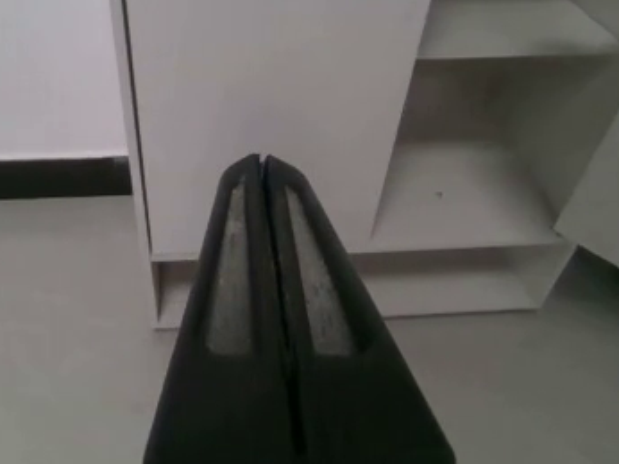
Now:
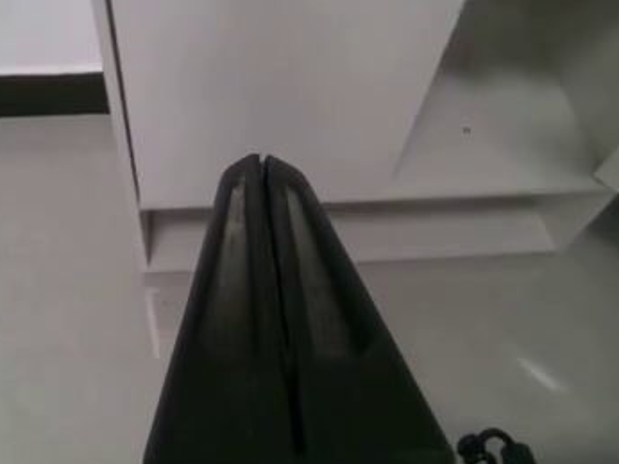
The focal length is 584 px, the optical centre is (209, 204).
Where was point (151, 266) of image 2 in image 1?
[161, 321]
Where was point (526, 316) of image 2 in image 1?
[511, 365]
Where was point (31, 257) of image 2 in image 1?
[52, 316]
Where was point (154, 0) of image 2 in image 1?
[168, 75]
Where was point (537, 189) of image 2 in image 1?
[503, 241]
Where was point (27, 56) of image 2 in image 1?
[56, 142]
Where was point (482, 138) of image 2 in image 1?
[452, 201]
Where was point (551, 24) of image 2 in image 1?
[505, 107]
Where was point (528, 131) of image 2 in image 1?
[492, 194]
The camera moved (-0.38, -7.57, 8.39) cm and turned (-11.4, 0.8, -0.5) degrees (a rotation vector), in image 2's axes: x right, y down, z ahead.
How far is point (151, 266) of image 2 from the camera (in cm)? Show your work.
Match in image 1: (161, 321)
Lens distortion: small
Corrected for the turn = (161, 321) rotated by (11.4, -0.8, 0.5) degrees = (153, 203)
Parallax in y = 203 − 266 = -63 px
Pixels from centre = 203 − 204 = -1 px
Depth = (focal length × move down − pixels from centre × move ahead) ÷ parallax = (584 × (-7.57) − (-1) × 8.39) ÷ (-63) = (-4420.88 − (-8.39)) ÷ (-63) = -4412.49 ÷ (-63) = 70.0 cm
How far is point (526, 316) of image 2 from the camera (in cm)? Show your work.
Match in image 1: (511, 365)
Lens distortion: small
Corrected for the turn = (511, 365) rotated by (11.4, -0.8, 0.5) degrees = (490, 247)
Parallax in y = 247 − 316 = -69 px
Pixels from centre = 247 − 204 = 43 px
Depth = (focal length × move down − pixels from centre × move ahead) ÷ parallax = (584 × (-7.57) − 43 × 8.39) ÷ (-69) = (-4420.88 − 360.77) ÷ (-69) = -4781.65 ÷ (-69) = 69.3 cm
